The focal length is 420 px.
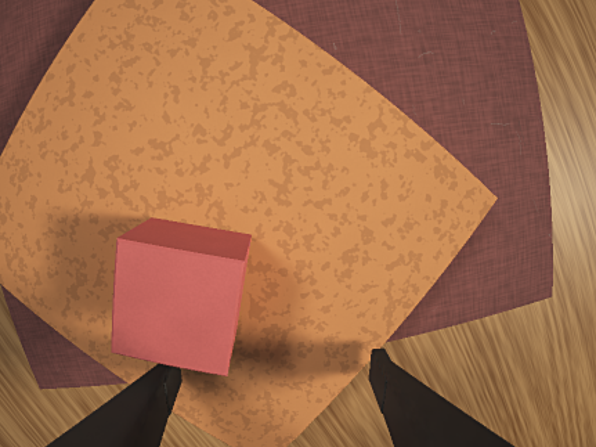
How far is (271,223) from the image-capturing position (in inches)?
6.52

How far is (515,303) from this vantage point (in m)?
0.211

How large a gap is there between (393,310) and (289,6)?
146 mm

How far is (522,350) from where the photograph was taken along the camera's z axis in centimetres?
21.7

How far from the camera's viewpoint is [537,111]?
0.631 ft

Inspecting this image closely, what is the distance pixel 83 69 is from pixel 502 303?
23.8 cm

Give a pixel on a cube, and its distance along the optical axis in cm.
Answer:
(179, 294), 12.6 cm

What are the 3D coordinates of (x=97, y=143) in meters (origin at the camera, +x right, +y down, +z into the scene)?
(-0.082, -0.033, 0.156)

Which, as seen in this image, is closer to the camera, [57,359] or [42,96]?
[42,96]

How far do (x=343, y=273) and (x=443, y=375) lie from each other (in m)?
0.102

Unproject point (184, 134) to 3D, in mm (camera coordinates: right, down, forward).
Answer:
(-44, -35, 157)

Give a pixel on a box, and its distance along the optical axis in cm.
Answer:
[235, 158], 16.0 cm

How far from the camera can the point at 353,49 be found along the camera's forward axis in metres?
0.183

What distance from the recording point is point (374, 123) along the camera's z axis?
16.1 centimetres

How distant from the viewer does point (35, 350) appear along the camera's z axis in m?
0.201

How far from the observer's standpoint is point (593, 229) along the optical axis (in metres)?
0.207

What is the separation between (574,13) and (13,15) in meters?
0.313
